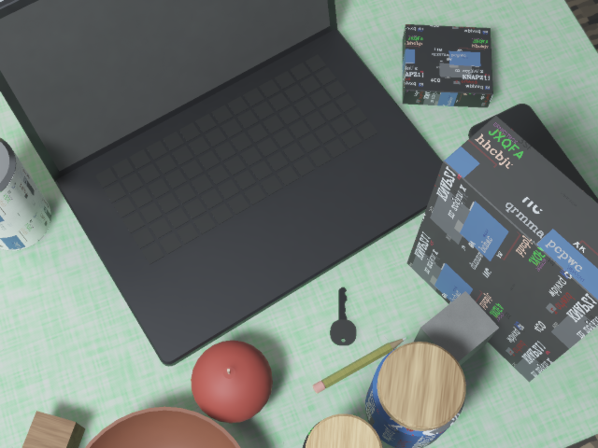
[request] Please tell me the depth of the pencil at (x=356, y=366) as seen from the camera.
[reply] 765mm.
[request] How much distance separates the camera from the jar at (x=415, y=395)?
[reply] 659mm.
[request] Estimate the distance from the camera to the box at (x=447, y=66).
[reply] 865mm.
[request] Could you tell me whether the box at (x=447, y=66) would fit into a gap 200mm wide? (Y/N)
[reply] Y.
